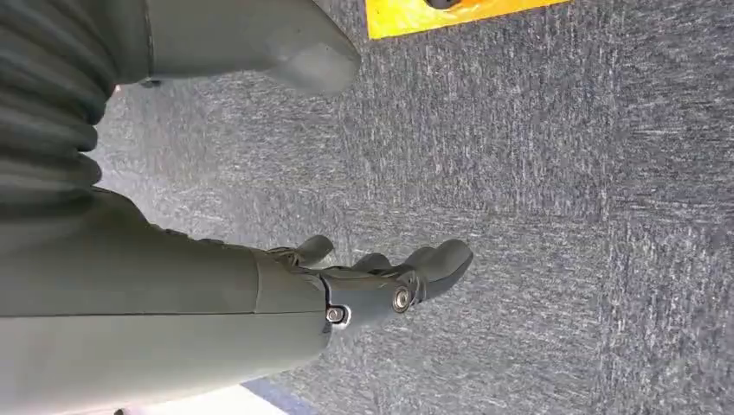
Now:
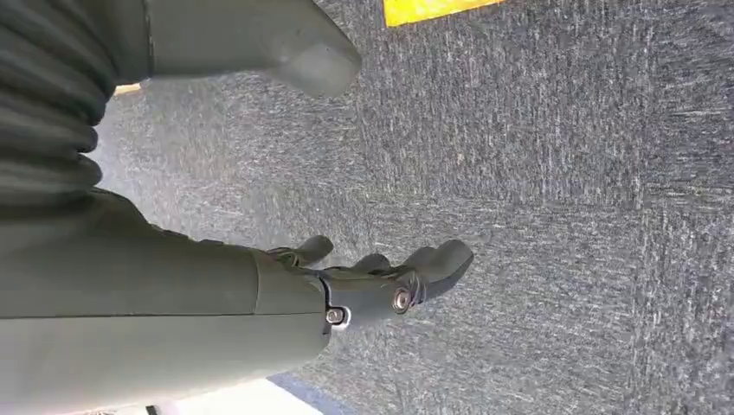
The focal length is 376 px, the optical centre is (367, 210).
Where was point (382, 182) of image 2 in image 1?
[362, 190]
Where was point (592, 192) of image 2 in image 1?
[562, 204]
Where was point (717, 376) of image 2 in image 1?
[675, 380]
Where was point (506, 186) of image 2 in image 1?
[482, 196]
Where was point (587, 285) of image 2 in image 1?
[557, 293]
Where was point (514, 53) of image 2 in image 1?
[490, 69]
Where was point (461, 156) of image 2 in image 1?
[439, 166]
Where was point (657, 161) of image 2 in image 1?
[621, 175]
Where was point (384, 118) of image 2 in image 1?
[365, 127]
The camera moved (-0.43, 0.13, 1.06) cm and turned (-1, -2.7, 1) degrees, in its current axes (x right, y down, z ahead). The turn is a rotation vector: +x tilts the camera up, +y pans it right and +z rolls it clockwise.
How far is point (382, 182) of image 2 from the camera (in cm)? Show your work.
Same point in image 1: (362, 190)
Lens distortion: small
Without the rotation = (362, 190) rotated by (1, 2.7, -1) degrees = (379, 183)
Disparity in x = 379 − 382 = -3 px, too small to triangulate
Estimated depth ≈ 78.1 cm
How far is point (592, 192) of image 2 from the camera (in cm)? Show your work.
Same point in image 1: (562, 204)
Lens distortion: small
Without the rotation = (562, 204) rotated by (1, 2.7, -1) degrees = (585, 194)
Disparity in x = 585 − 592 = -7 px, too small to triangulate
Estimated depth ≈ 54.1 cm
